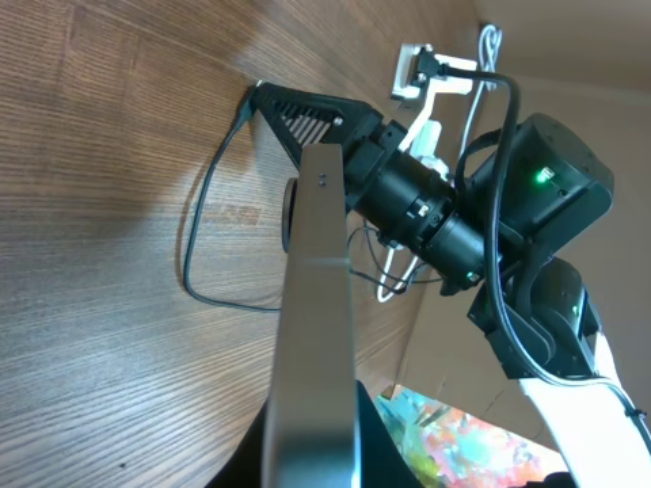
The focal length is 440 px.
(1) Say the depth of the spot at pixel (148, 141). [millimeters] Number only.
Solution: 263
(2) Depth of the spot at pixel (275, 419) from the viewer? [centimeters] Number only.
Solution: 6.4
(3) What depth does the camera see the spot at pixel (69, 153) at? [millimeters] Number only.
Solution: 224
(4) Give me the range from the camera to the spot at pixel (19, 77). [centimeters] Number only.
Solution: 19.5
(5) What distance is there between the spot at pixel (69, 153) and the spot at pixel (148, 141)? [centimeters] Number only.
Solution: 4.9
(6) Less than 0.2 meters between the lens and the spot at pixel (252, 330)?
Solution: No.
